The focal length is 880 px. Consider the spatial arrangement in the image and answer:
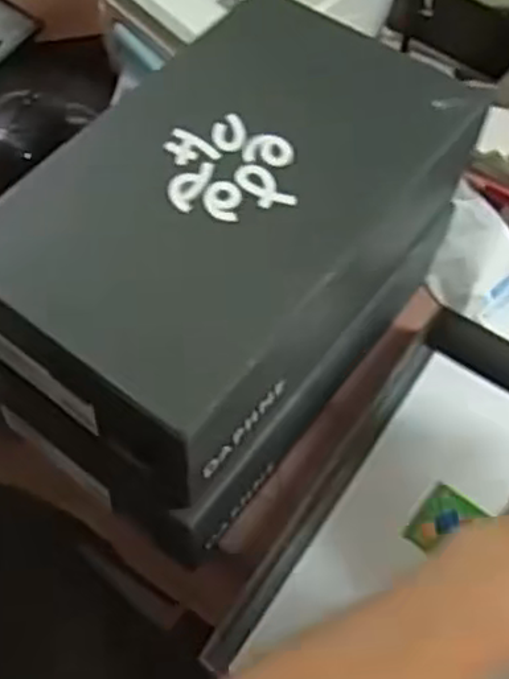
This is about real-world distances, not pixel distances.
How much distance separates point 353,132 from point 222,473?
0.221 metres

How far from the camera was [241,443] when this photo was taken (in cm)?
49.9

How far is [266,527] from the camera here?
597mm

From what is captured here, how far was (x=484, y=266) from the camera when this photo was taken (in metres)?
0.690

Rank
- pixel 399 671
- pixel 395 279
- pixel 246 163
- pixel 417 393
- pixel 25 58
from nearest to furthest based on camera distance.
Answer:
pixel 399 671 < pixel 246 163 < pixel 395 279 < pixel 417 393 < pixel 25 58

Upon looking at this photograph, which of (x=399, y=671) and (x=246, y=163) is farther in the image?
(x=246, y=163)

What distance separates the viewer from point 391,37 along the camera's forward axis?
77.7 cm

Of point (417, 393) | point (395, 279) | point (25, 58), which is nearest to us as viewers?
point (395, 279)

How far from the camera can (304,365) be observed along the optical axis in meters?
0.533

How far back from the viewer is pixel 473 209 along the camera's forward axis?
2.261ft

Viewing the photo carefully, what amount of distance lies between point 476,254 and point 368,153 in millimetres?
191

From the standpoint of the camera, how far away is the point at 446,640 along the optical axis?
0.338 metres

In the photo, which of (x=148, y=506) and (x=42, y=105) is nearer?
(x=148, y=506)

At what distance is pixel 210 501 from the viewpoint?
1.628ft

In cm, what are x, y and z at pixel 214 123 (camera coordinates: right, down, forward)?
(-2.4, -13.0, 52.0)

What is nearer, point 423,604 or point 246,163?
point 423,604

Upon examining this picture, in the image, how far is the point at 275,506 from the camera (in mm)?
601

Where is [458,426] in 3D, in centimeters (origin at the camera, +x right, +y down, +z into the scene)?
(14.5, 6.1, 64.2)

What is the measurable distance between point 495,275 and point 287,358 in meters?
0.254

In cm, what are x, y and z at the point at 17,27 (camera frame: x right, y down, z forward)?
(-21.4, -28.3, 76.8)

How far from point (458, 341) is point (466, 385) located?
0.106 feet

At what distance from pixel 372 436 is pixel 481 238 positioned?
19.2 cm

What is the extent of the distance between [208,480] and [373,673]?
16.5 centimetres
